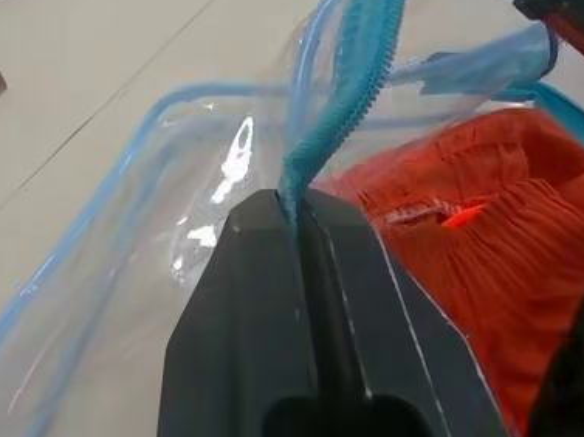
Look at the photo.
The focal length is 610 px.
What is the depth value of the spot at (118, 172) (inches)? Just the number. 10.2
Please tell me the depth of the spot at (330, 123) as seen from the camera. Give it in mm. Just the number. 89
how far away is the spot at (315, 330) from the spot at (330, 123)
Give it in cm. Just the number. 3.2
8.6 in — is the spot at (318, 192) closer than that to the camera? Yes.
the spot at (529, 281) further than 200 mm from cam No.
